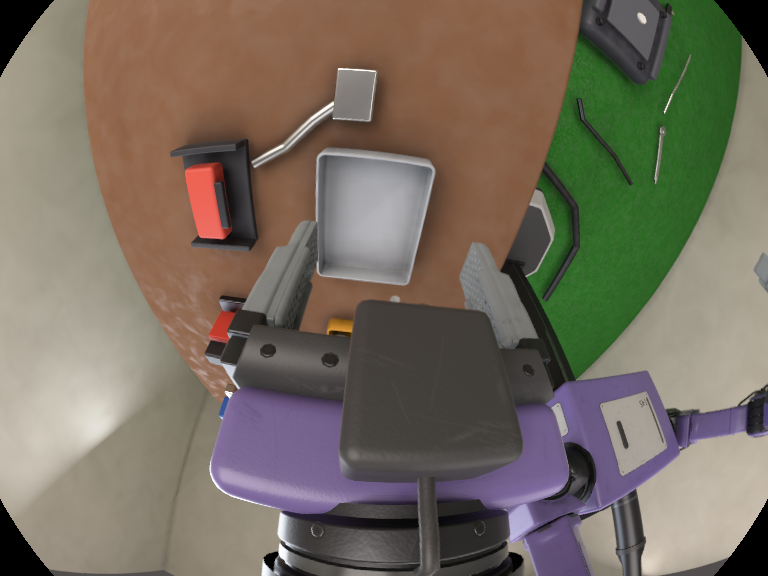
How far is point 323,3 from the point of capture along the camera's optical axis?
144 millimetres

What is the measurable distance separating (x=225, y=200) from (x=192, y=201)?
5.0cm

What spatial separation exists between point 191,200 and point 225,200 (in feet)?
0.167

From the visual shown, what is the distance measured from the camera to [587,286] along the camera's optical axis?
1401 mm

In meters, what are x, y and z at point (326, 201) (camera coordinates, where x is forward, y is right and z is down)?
(0.295, -0.068, -0.102)

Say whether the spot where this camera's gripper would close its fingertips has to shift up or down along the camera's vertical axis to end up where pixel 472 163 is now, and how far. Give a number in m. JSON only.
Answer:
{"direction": "up", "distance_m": 0.117}

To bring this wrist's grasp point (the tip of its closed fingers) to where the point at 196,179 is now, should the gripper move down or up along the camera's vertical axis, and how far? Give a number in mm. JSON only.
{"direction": "up", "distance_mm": 100}

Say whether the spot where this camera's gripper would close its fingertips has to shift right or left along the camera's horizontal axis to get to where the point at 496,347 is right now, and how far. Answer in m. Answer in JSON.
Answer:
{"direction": "right", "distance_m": 0.018}

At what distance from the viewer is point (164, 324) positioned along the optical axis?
18.81 inches

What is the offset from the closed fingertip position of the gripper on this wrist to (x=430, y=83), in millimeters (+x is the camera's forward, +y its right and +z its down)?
(49, 41, -182)

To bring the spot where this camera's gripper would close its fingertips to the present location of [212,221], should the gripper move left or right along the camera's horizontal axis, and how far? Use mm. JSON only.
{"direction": "left", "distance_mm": 212}

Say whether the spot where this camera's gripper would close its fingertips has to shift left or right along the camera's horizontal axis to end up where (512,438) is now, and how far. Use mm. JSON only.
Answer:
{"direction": "right", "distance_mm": 16}

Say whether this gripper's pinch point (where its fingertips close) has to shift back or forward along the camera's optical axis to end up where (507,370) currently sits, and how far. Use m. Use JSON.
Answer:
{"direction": "back", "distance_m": 0.085}

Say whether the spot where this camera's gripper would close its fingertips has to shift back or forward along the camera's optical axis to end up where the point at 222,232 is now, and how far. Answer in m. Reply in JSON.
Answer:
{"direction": "forward", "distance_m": 0.120}

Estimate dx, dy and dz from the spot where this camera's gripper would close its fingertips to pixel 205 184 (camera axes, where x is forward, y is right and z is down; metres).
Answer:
(0.077, -0.206, -0.093)

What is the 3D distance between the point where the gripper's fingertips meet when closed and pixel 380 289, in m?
0.235

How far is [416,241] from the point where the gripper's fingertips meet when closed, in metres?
0.152

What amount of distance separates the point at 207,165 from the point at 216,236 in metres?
0.090

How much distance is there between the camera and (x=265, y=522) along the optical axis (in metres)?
1.642

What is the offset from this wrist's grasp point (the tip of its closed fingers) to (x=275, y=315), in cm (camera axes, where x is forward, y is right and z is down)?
(-6.7, -4.5, 3.3)
